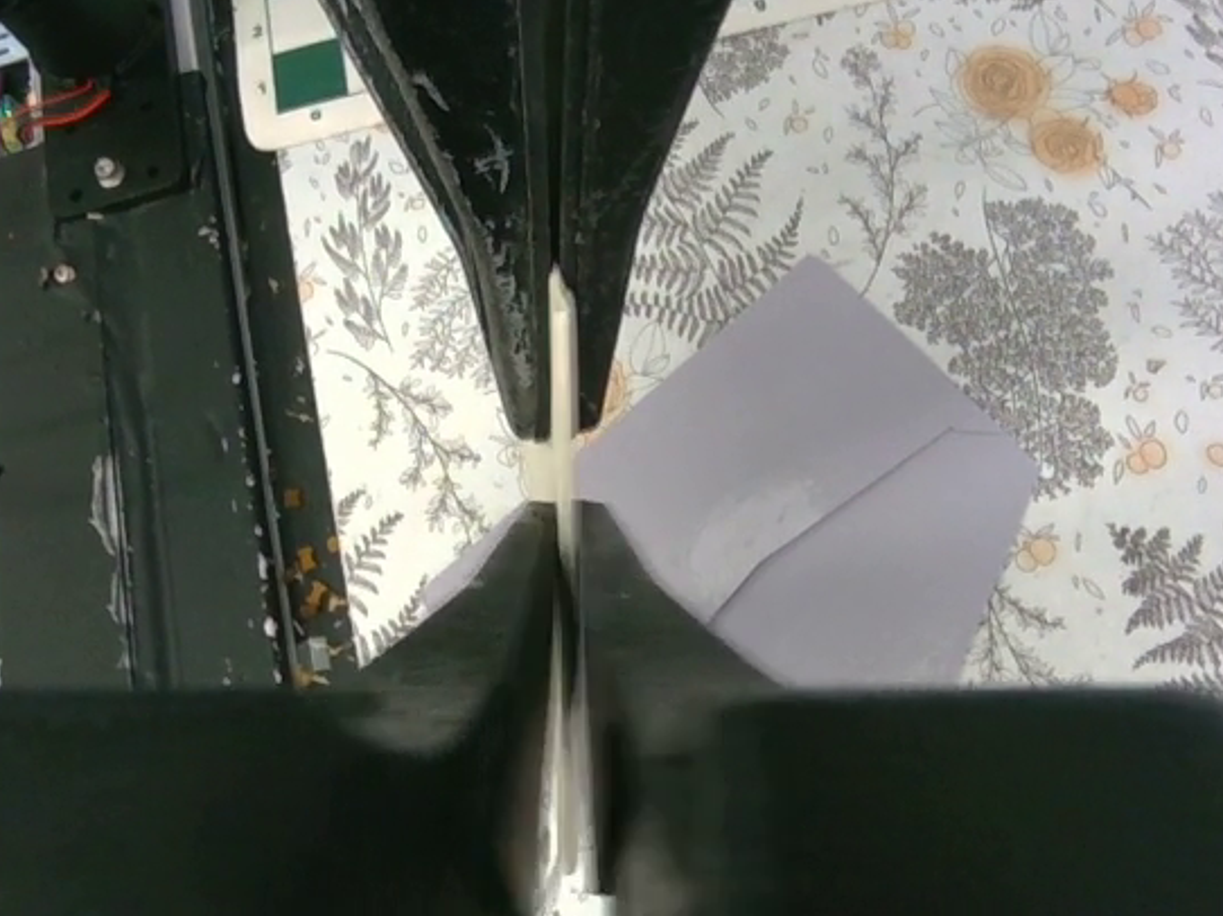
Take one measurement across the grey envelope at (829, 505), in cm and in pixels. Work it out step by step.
Physical span: about 15.5 cm
Edges: (682, 364), (971, 640)
Span in pixels = sqrt((971 - 682)^2 + (640 - 364)^2) = 400 px
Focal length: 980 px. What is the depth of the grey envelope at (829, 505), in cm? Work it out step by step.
Depth = focal length * physical span / span in pixels = 980 * 15.5 / 400 = 38.0 cm
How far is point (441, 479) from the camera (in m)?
0.410
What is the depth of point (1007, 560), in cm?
37.2
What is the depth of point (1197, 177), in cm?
41.3
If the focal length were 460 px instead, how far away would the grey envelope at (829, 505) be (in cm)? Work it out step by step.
Depth = focal length * physical span / span in pixels = 460 * 15.5 / 400 = 17.8 cm
